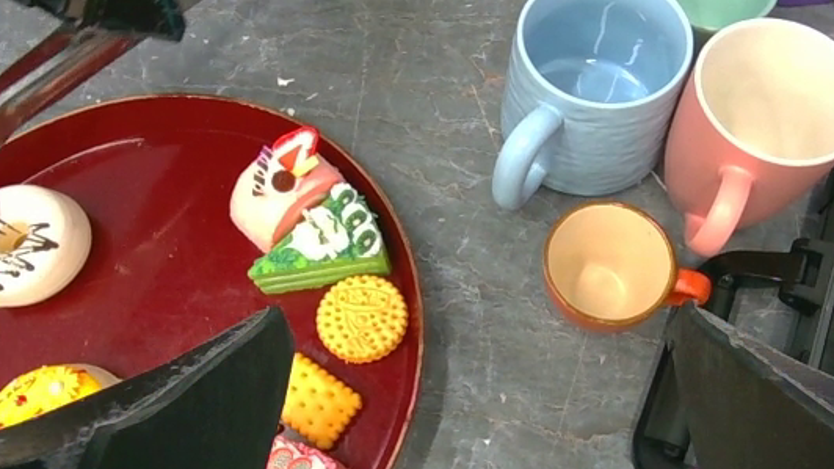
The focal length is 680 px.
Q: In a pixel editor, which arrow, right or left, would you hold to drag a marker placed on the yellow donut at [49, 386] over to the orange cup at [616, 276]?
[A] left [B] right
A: [B]
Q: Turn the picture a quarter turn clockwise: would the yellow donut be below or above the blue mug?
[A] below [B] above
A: [B]
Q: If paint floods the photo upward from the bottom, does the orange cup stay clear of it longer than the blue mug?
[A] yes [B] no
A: [B]
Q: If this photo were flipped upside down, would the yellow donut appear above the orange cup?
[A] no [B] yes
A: [B]
